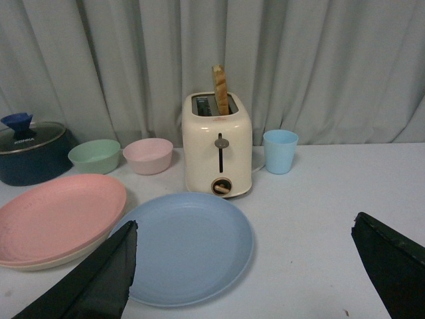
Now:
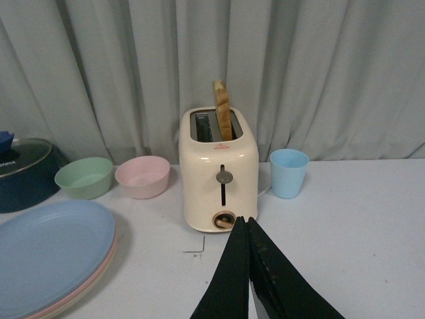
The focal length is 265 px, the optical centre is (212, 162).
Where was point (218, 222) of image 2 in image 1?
[216, 187]
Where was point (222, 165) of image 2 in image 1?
[220, 133]
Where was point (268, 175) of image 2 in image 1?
[262, 155]
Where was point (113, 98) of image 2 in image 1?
[122, 84]
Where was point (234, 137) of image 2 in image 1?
[231, 113]
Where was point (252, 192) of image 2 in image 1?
[246, 161]
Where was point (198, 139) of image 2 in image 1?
[199, 114]
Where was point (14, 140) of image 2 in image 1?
[32, 123]
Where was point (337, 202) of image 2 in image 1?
[324, 177]
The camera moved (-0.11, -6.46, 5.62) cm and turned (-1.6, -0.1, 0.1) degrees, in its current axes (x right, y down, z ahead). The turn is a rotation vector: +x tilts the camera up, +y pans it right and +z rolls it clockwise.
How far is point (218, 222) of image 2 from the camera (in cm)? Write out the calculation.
In image 1: (216, 187)
Lens distortion: small
With the camera's turn undone = (216, 187) rotated by (1.6, 0.1, -0.1) degrees = (216, 180)
Shift in y = 180 - 222 = -42 px
Pixels from centre = 180 - 162 = 18 px
Depth = (focal length * move down - pixels from centre * move ahead) / shift = (265 * (-6.46) - 18 * 5.62) / (-42) = (-1711.9 - 101.16) / (-42) = -1813.06 / (-42) = 43.2 cm
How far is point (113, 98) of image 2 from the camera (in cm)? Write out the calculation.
In image 1: (122, 84)
Lens distortion: small
With the camera's turn undone = (122, 84) rotated by (1.6, 0.1, -0.1) degrees = (122, 76)
Shift in y = 76 - 98 = -22 px
Pixels from centre = 76 - 162 = -86 px
Depth = (focal length * move down - pixels from centre * move ahead) / shift = (265 * (-6.46) - (-86) * 5.62) / (-22) = (-1711.9 - (-483.32)) / (-22) = -1228.58 / (-22) = 55.8 cm
